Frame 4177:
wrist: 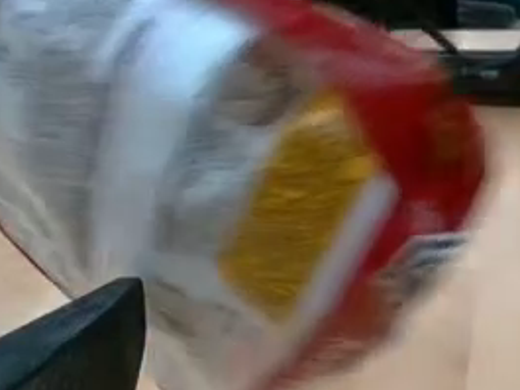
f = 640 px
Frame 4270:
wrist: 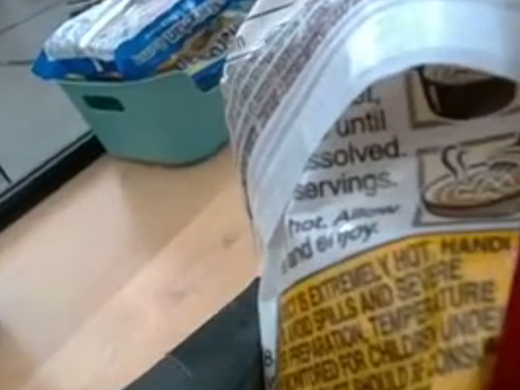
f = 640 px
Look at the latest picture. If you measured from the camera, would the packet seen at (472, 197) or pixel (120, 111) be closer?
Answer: the packet seen at (472, 197)
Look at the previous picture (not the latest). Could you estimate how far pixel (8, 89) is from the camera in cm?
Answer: 10.2cm
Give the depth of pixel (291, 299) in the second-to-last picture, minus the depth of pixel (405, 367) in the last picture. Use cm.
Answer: 2.8cm
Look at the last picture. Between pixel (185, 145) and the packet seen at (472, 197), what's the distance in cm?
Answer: 42.2cm
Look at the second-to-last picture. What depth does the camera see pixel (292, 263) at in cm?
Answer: 9.1cm
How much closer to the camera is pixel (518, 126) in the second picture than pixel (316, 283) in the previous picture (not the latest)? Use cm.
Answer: 2.5cm
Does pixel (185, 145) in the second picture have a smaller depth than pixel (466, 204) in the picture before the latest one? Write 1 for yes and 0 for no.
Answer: 0
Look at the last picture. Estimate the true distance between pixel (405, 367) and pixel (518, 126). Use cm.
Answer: 2.8cm
